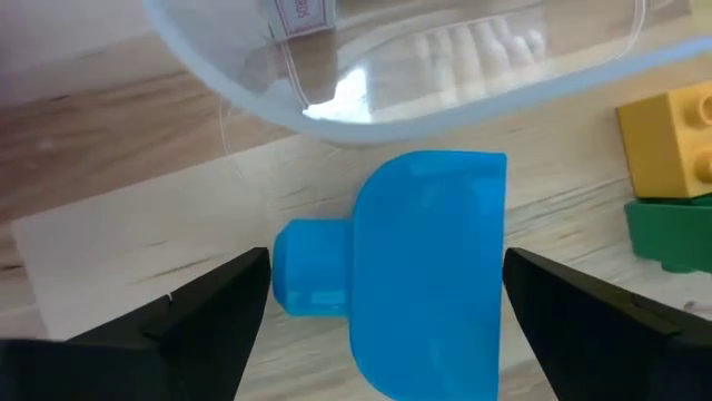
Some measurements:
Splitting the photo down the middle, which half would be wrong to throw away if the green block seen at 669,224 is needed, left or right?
right

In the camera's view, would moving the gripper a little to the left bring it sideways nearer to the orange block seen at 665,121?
no

